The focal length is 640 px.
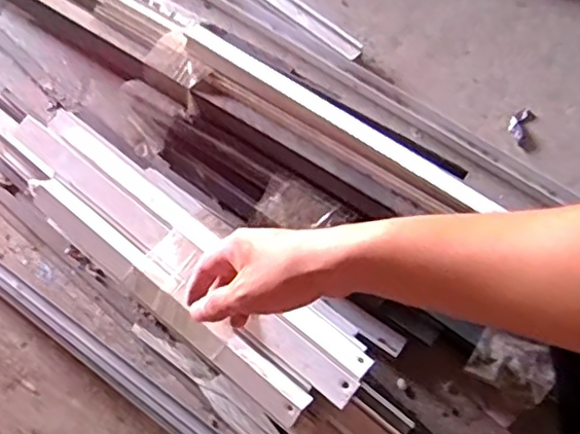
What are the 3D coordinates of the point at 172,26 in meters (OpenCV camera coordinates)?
(-0.147, -0.238, 0.803)

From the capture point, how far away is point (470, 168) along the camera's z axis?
33.74 inches

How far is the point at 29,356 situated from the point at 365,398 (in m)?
0.406

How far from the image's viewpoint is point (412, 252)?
413 millimetres

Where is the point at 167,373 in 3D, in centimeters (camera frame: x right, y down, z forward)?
(-14.2, 18.1, 74.6)

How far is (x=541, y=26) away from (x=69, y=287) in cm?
76.1

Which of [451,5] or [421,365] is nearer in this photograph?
[421,365]

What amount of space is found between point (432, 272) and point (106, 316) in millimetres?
491

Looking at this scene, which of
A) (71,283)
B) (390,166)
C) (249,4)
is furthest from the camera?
(249,4)

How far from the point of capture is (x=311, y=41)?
0.929 m

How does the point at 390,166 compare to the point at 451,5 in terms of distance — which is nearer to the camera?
the point at 390,166

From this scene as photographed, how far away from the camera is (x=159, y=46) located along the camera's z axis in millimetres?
764

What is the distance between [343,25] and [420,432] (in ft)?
1.914

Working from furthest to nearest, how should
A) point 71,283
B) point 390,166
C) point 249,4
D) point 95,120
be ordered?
point 249,4
point 95,120
point 71,283
point 390,166

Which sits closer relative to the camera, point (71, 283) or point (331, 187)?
point (331, 187)

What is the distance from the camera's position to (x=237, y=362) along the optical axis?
60.9 centimetres

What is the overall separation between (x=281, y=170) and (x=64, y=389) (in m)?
0.355

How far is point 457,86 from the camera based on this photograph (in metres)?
0.911

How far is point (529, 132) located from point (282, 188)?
0.378 m

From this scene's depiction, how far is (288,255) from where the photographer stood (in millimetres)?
450

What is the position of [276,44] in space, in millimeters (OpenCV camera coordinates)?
(-20, -253, 946)

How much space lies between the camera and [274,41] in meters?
0.947

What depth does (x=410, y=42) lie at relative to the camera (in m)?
0.952
